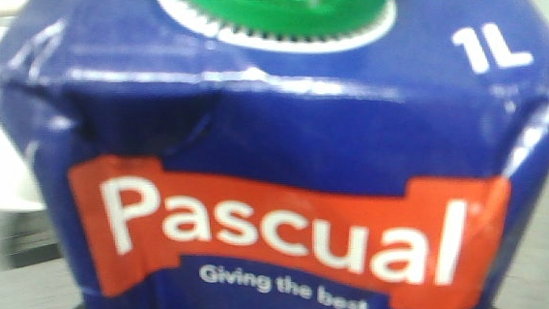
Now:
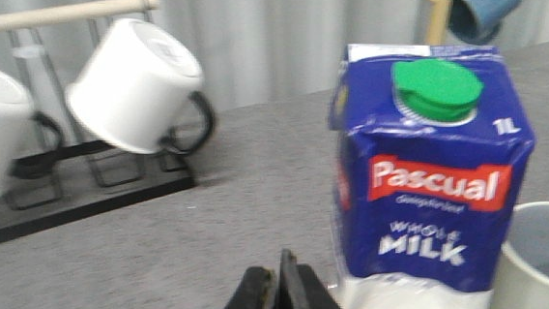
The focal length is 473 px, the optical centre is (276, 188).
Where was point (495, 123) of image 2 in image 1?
moved
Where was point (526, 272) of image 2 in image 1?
out of view
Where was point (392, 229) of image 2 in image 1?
moved
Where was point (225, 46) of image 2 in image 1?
hidden
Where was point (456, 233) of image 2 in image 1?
moved
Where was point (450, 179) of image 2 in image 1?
moved
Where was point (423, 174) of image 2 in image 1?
moved
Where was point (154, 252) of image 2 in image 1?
hidden
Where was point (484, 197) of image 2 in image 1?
moved
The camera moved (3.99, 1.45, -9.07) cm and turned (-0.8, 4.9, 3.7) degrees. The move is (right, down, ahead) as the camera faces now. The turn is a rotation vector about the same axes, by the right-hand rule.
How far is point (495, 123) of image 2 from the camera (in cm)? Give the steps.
Same point in image 1: it moved, so can't triangulate
Depth ~ 18.5 cm
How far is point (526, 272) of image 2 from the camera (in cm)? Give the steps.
Same point in image 1: out of view, so can't triangulate
Depth ~ 24.0 cm
